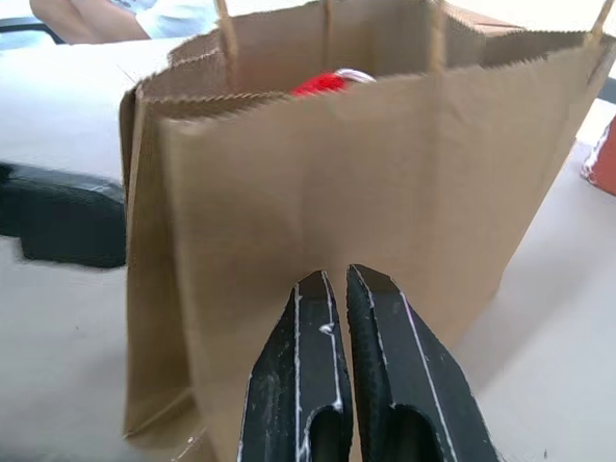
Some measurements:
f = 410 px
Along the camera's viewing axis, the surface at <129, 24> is 80.9 cm out.
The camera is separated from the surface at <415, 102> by 9.8 cm.
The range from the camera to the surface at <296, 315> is 7.2 cm.
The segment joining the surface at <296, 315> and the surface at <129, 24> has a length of 92.2 cm.
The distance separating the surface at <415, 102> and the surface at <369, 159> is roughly 1.8 cm.
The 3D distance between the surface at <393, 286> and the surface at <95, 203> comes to 8.6 cm.
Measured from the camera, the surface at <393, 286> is 7.8 cm away.
